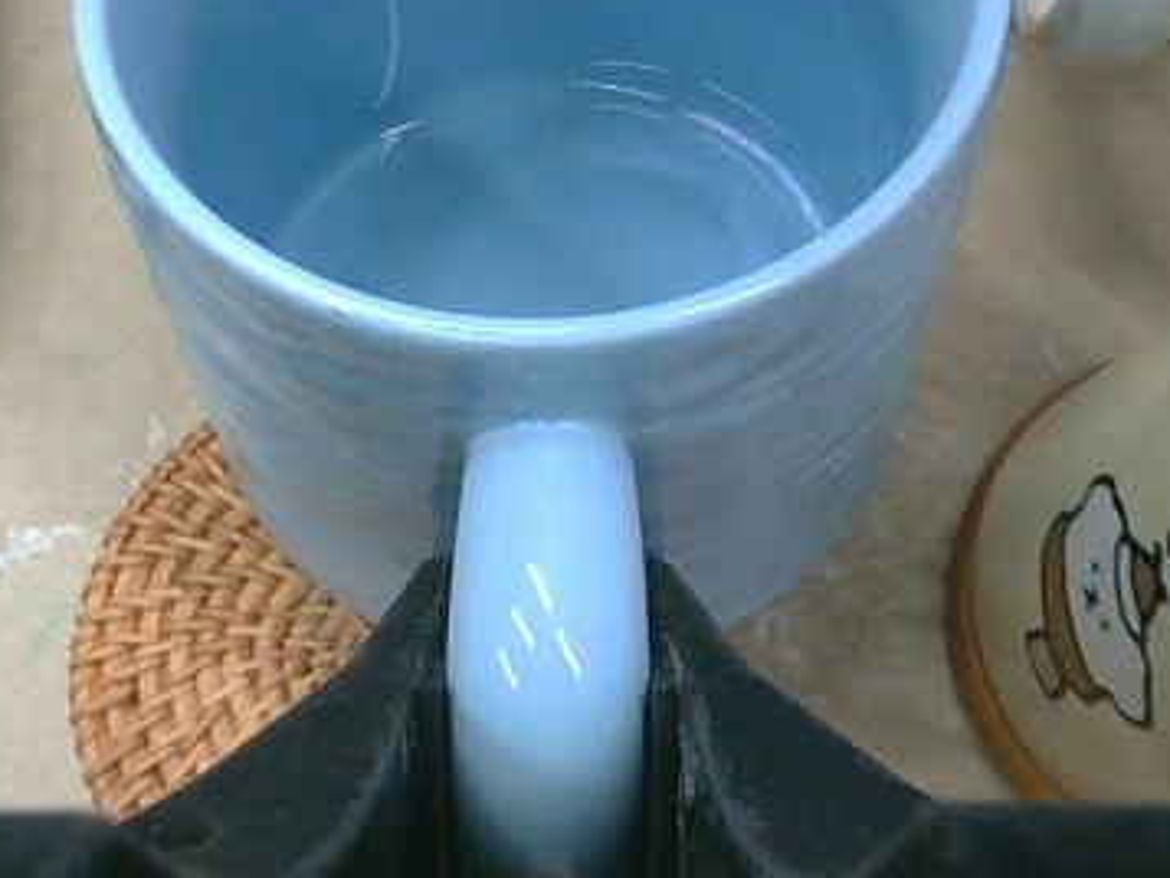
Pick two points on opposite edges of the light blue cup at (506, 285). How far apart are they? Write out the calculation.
Real size ≈ 8.6 cm
Edge pixels: (215, 418), (997, 63)
Apparent size = √((997 − 215)² + (418 − 63)²) = 859 px
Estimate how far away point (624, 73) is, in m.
0.19
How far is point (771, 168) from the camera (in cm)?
18.7
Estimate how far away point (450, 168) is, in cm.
18.7
